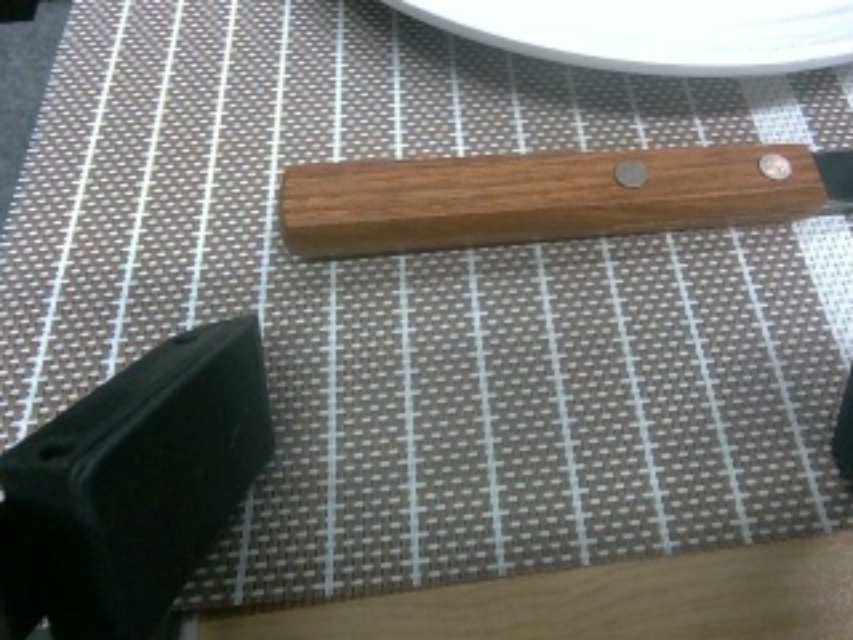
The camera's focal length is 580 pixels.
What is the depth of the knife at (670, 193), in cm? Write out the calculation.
True span ~ 1.4 cm
Endpoints: (668, 150), (673, 227)
Span in pixels = sqrt((673 - 668)**2 + (227 - 150)**2) = 77 px
Distance = focal length * true span / span in pixels = 580 * 1.4 / 77 = 10.5 cm
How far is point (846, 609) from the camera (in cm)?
8.4
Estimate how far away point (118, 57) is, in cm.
12.8
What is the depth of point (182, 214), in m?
0.11
